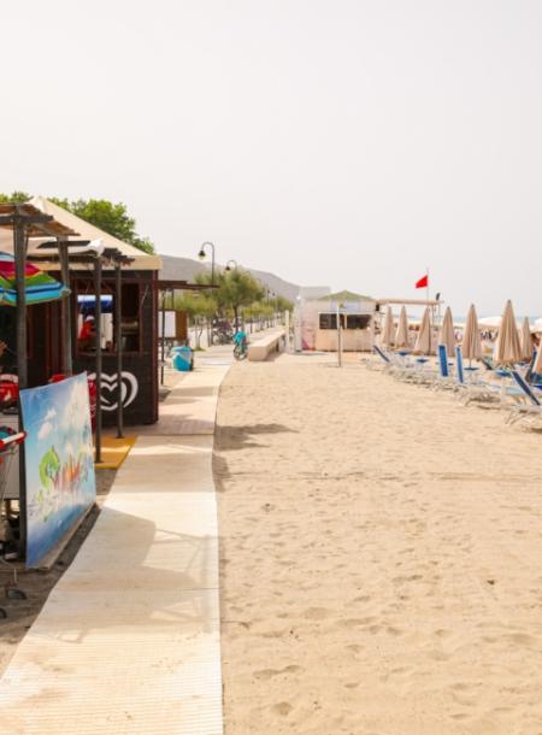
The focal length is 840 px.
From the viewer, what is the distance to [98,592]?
196 inches

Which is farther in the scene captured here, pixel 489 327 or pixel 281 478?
pixel 489 327

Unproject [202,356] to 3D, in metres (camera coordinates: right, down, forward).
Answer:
(-2.76, -0.46, 34.06)

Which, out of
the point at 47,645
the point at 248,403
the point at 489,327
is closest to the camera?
the point at 47,645

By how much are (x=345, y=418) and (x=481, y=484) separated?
5.20 metres

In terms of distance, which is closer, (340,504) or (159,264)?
(340,504)

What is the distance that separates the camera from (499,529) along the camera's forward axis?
6629 mm

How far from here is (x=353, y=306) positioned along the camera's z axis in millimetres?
37125

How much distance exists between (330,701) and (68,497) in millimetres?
3121

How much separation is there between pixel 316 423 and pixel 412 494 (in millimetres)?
5047

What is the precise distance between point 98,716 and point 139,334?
912cm

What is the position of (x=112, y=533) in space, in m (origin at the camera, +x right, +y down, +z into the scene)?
(-1.20, 1.25, 6.35)

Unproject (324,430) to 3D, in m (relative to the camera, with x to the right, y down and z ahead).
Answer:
(0.77, 0.91, 12.08)

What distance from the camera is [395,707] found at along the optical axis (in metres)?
3.59

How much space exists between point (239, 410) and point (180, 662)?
34.7 feet

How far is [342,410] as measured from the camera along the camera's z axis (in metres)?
14.7

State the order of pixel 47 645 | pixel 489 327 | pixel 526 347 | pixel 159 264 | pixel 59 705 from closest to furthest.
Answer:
pixel 59 705 → pixel 47 645 → pixel 159 264 → pixel 526 347 → pixel 489 327

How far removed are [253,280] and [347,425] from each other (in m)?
57.7

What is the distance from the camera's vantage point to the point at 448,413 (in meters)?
14.4

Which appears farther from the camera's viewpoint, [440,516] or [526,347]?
[526,347]

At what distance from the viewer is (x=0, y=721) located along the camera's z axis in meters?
3.40

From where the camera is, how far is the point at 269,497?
25.4 ft

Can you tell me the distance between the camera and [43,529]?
5.55 m
